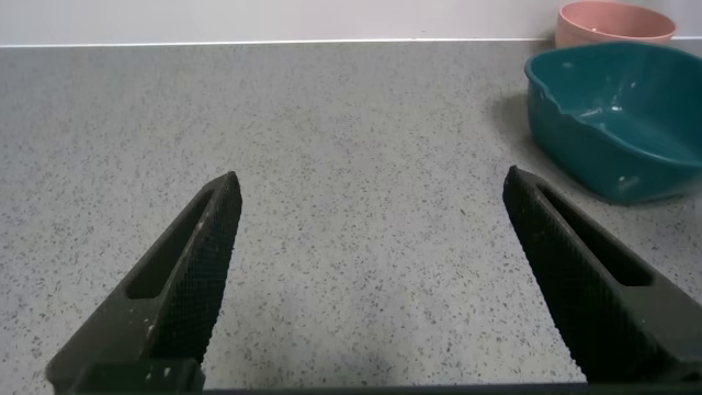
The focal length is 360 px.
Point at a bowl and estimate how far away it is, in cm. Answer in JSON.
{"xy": [614, 22], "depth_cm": 53.9}
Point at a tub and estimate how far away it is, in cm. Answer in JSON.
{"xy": [620, 115], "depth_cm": 43.6}
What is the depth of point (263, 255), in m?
0.295
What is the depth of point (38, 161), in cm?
37.7
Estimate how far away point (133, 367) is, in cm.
6.0
